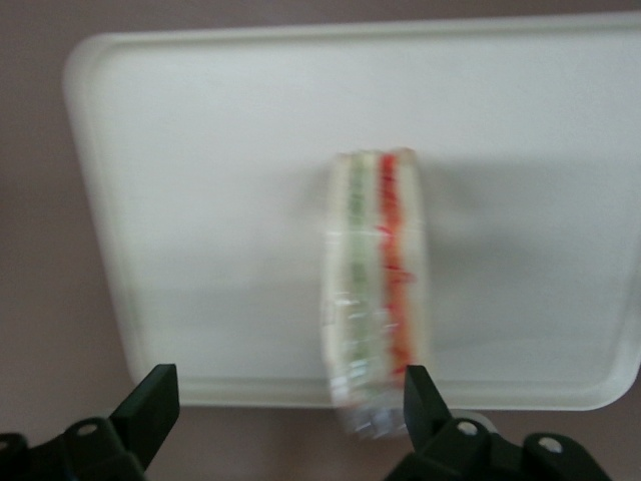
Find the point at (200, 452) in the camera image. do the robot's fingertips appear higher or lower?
higher
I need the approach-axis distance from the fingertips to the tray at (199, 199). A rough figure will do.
about 111 millimeters
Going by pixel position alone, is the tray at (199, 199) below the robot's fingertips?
no
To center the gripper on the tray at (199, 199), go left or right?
left
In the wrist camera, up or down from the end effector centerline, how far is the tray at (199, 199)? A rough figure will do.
66 millimeters up
